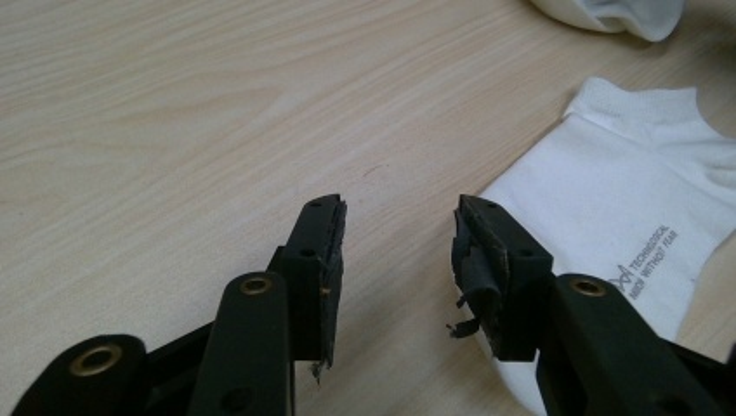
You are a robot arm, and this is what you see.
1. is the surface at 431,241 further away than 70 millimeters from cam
yes
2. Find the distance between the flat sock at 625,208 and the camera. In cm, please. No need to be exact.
16 centimeters
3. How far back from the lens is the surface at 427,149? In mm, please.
166 millimeters
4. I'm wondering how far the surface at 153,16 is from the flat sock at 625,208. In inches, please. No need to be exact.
9 inches
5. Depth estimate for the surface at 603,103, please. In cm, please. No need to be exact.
18 centimeters
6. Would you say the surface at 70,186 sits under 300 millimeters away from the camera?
yes
